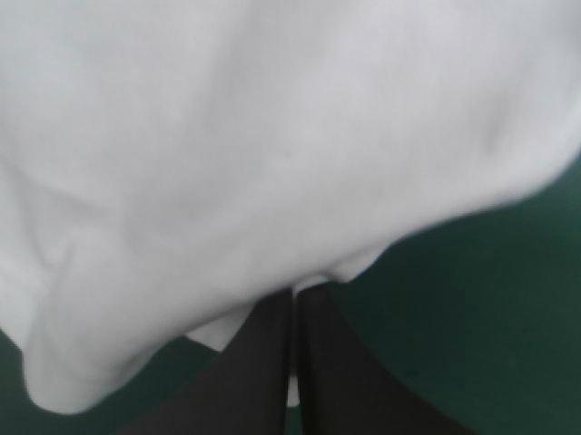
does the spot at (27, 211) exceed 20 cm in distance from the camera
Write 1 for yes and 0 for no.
0
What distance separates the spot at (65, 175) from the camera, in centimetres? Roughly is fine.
12 cm
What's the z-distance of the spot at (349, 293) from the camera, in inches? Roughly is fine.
5 in
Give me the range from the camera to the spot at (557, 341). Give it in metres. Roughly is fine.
0.11 m
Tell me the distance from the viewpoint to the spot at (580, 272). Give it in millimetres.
105 mm
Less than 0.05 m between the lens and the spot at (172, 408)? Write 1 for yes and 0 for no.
0
